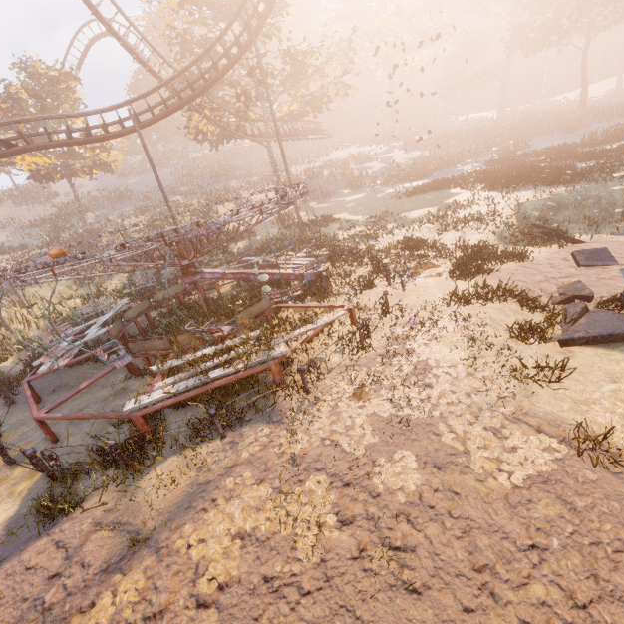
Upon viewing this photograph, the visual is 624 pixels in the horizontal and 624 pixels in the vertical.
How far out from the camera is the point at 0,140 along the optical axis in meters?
14.9

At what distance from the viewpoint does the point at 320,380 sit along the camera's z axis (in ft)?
24.7

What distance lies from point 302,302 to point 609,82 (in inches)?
4452

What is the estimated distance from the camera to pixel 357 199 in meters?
29.2

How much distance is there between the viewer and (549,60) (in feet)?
237

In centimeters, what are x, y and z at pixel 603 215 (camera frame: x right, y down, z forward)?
(1223, -402, 1343)

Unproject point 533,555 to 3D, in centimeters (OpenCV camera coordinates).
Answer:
(274, 301, 393)

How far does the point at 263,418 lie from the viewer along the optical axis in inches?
268

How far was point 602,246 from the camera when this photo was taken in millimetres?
11063

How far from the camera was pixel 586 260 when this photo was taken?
10.3 m

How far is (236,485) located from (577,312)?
8728mm

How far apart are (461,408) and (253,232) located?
2193 cm

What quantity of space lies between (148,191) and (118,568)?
2097 inches

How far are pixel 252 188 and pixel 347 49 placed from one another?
19689mm

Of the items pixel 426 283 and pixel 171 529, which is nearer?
pixel 171 529

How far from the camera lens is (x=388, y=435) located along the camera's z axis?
18.5 feet

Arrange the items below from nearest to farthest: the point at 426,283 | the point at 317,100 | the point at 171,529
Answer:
the point at 171,529 < the point at 426,283 < the point at 317,100

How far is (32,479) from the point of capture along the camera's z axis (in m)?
7.13

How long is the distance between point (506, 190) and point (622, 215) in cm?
606

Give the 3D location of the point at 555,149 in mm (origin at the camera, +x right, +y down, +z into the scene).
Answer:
(20525, -13701, 26975)

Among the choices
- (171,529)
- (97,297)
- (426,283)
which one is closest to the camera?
(171,529)

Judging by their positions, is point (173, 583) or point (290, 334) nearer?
point (173, 583)

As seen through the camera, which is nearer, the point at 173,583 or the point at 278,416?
the point at 173,583
